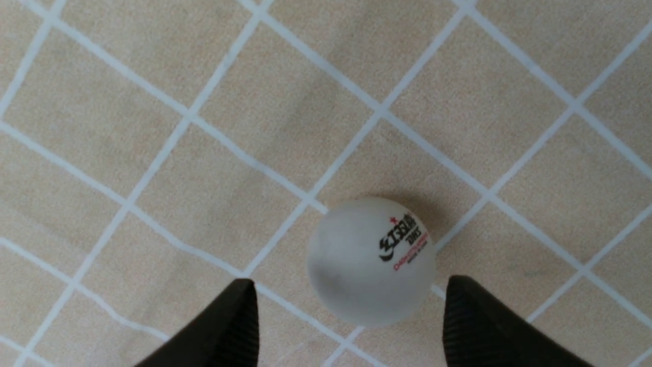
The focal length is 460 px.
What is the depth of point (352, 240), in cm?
13.7
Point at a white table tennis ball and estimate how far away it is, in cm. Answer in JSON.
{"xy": [370, 266], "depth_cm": 13.4}
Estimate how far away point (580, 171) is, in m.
0.165
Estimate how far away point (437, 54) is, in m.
0.150
